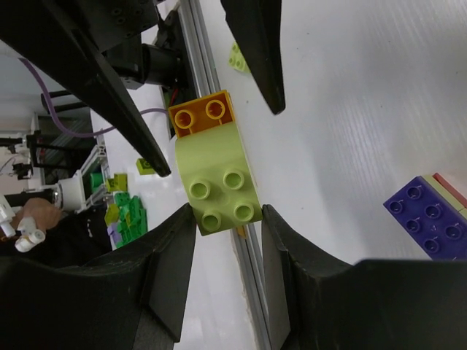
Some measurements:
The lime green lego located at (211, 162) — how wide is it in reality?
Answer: 0.030 m
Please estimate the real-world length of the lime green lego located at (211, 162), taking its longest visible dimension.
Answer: 0.048 m
